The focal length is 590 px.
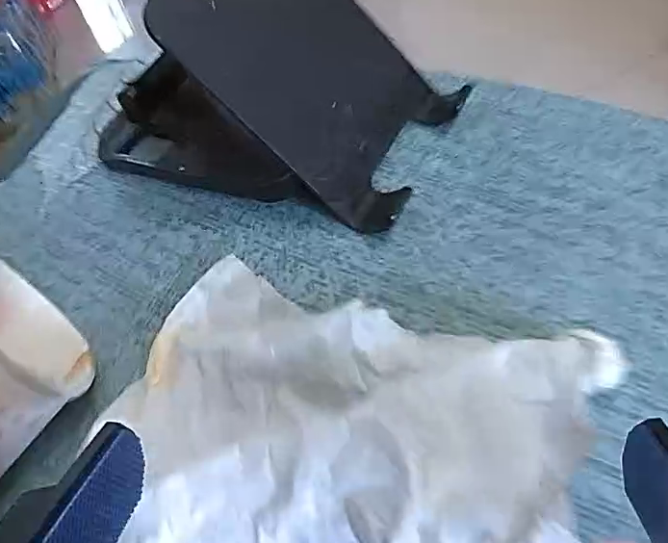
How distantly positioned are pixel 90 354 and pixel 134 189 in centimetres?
7.2

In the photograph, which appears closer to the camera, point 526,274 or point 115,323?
point 526,274

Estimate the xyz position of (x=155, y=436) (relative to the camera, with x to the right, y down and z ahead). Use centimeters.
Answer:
(-4.7, 4.3, 14.4)

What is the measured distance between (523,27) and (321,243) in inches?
38.79

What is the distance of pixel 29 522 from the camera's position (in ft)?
0.253

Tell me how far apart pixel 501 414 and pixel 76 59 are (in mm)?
1633

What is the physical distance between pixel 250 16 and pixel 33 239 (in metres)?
0.137

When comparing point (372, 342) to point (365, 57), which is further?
point (365, 57)

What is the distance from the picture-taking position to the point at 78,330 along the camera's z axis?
18.9 cm

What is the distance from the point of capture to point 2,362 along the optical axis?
132 mm

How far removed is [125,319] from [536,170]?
14.0 cm

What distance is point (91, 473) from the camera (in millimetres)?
92

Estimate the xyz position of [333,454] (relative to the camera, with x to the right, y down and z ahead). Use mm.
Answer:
(0, 39, 121)

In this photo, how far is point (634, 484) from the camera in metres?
0.096

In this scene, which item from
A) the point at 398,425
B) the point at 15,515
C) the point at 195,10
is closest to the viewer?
the point at 15,515

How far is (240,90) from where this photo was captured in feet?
0.520

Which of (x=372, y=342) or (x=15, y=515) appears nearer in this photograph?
(x=15, y=515)

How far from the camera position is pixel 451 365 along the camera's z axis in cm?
12.5

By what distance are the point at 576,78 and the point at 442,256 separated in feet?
2.801

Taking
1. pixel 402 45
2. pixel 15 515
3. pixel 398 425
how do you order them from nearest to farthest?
1. pixel 15 515
2. pixel 398 425
3. pixel 402 45

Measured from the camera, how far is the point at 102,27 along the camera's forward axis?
4.956ft

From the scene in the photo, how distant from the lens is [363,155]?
0.594ft

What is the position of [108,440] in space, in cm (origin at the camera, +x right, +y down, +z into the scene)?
(-4.3, 3.1, 10.2)
